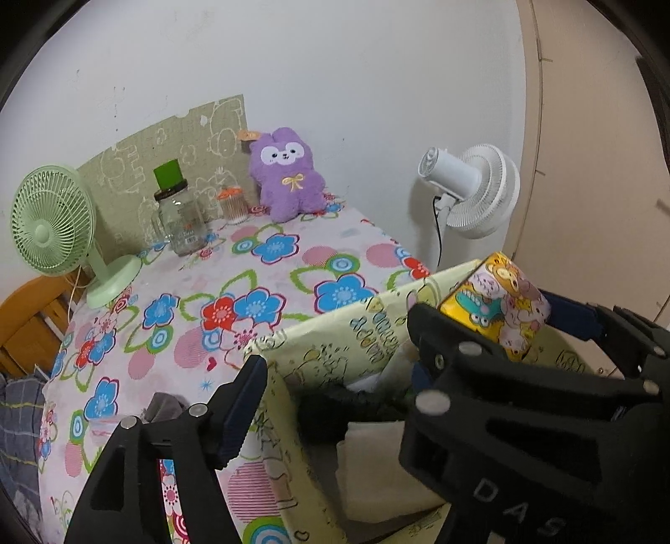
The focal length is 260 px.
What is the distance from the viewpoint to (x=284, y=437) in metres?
0.123

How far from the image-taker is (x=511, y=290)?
11.3 cm

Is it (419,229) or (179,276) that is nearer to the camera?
(179,276)

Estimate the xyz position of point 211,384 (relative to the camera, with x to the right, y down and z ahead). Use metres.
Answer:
(-0.133, 0.098, 0.237)

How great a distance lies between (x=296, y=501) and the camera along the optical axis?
85 mm

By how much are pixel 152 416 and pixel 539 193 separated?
50.37 inches

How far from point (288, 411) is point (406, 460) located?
0.423 ft

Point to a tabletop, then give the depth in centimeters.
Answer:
(293, 268), 37.1 centimeters

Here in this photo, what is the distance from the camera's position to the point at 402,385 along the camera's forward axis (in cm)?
18.3

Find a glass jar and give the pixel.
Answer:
(178, 217)

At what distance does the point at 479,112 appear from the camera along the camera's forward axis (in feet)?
2.071

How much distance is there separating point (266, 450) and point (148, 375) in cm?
25.0

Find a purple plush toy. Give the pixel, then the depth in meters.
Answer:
(287, 171), 0.456 meters

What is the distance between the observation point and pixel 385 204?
739 millimetres

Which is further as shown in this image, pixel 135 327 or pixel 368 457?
pixel 135 327

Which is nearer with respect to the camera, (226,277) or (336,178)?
(226,277)

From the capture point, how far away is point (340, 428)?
0.524ft

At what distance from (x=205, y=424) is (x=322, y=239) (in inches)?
15.01

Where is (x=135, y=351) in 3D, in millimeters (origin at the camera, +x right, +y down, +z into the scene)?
(-286, 84, 274)

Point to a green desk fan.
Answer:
(50, 221)

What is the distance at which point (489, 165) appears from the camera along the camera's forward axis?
20.72 inches
